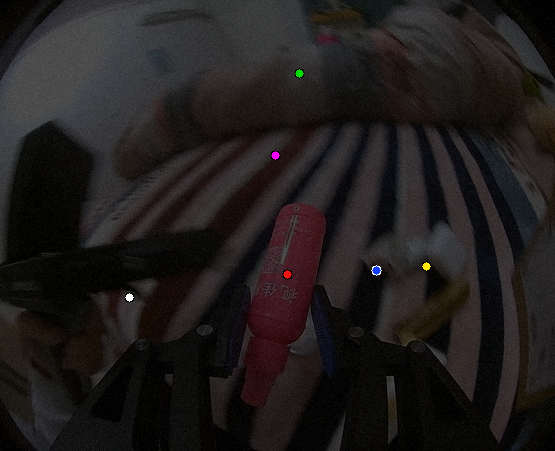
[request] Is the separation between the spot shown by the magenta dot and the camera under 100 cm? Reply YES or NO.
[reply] YES
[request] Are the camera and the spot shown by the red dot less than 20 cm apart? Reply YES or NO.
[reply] YES
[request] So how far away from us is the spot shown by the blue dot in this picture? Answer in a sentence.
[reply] That's 18.9 cm.
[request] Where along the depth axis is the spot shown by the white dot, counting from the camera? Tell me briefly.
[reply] Approximately 26.5 cm.
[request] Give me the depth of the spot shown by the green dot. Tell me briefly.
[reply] Close to 42.2 cm.
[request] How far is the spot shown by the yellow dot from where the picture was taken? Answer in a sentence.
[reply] The depth is 17.8 cm.
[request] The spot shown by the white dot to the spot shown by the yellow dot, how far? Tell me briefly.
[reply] Looks like 39.6 cm.
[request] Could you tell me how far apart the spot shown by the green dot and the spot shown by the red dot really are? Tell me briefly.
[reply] Roughly 53.7 cm in a straight line.
